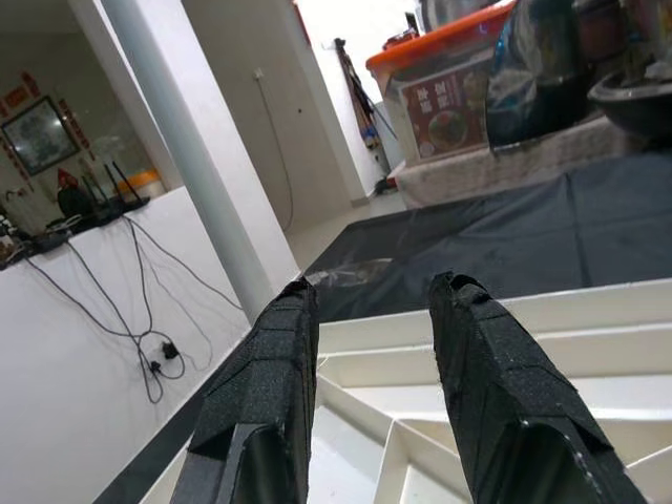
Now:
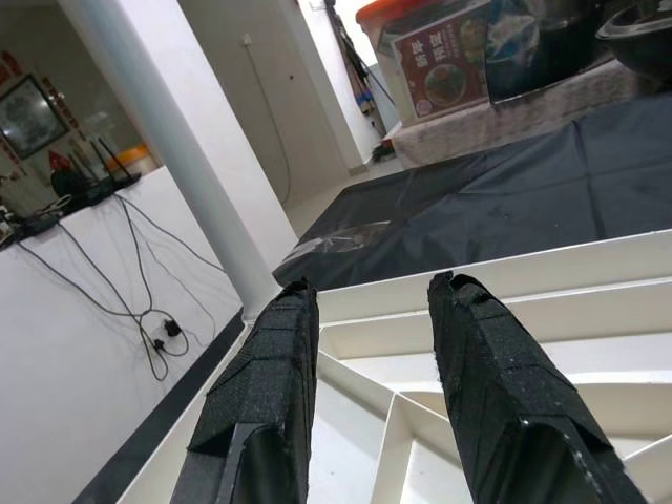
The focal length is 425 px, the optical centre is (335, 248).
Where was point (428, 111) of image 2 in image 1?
[431, 153]
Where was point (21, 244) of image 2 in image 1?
[29, 260]
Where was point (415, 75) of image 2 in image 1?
[419, 119]
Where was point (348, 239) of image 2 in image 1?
[351, 274]
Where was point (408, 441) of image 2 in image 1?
[405, 465]
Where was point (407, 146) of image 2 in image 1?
[410, 185]
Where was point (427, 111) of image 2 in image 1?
[430, 153]
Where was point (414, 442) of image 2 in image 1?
[409, 467]
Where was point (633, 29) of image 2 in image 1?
[621, 94]
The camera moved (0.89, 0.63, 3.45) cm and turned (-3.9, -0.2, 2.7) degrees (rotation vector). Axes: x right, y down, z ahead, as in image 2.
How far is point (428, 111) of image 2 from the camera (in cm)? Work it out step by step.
Same point in image 1: (431, 153)
Lens distortion: small
With the camera's turn undone = (431, 153) rotated by (3.9, 0.2, -2.7) degrees = (429, 117)
Parallax in y = 117 - 111 = 6 px, too small to triangulate
Depth ≈ 104.5 cm
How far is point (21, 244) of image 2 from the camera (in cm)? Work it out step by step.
Same point in image 1: (29, 260)
Lens distortion: small
With the camera's turn undone = (29, 260) rotated by (3.9, 0.2, -2.7) degrees = (32, 245)
Parallax in x = 32 - 21 = 11 px
Pixels from centre = 32 - 335 = -303 px
Depth = (focal length · move right - pixels from centre · move ahead) / parallax = (425 · 0.89 - (-303) · 3.45) / 11 = (378.25 - (-1045.35)) / 11 = 1423.6 / 11 = 129.4 cm
